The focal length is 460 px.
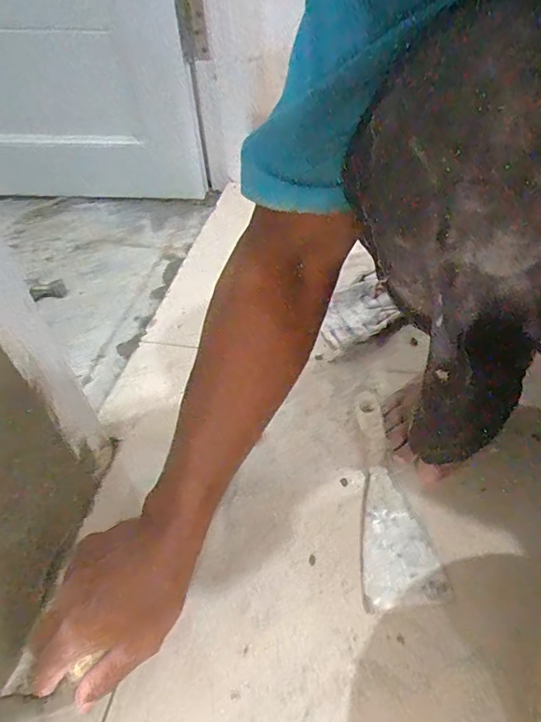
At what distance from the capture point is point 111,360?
62.4cm

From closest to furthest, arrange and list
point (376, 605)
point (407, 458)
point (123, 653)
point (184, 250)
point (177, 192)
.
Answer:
point (123, 653), point (376, 605), point (407, 458), point (184, 250), point (177, 192)

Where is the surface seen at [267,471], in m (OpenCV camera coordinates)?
(-0.003, 0.111, 0.463)

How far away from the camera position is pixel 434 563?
1.265ft

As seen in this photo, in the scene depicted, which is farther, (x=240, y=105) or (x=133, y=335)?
(x=240, y=105)

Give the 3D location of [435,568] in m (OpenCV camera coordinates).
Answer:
(0.140, 0.177, 0.383)

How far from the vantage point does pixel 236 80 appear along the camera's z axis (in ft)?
2.678

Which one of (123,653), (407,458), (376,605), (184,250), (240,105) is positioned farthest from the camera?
(240,105)

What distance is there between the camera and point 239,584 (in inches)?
15.17

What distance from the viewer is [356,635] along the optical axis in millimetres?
354

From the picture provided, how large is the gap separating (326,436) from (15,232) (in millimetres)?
700

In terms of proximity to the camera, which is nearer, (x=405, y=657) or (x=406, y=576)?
(x=405, y=657)

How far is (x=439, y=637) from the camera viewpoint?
0.350 m

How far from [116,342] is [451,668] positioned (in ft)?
1.734

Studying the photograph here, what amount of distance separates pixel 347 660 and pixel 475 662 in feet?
0.317

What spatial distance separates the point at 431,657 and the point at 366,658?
49 millimetres

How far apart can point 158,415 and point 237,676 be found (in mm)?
268

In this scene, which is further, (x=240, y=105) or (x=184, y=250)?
(x=240, y=105)

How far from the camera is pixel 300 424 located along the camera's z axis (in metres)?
0.501

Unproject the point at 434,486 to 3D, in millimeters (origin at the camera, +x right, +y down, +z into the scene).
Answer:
(156, 120, 431)

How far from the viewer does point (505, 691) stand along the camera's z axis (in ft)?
1.056

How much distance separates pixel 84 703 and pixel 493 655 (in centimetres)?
29.5

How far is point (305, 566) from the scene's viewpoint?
394mm
